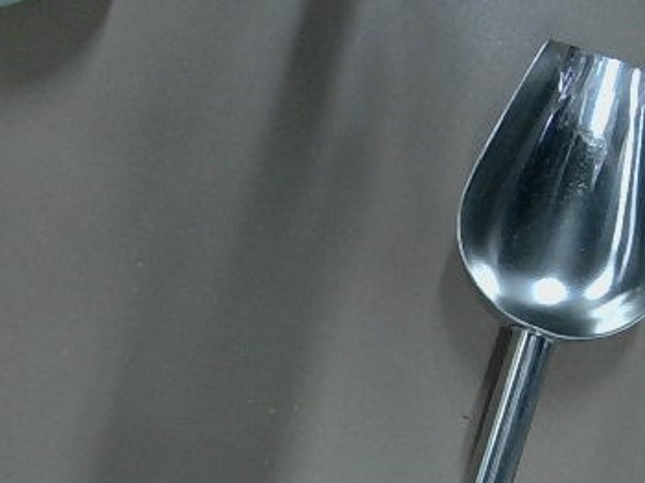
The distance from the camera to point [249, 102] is 42.1 cm.
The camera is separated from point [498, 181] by 37.8 cm.
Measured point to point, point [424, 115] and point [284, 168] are 7.2 cm apart.
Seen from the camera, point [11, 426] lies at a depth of 40.8 cm.
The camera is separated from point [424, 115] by 41.4 cm.
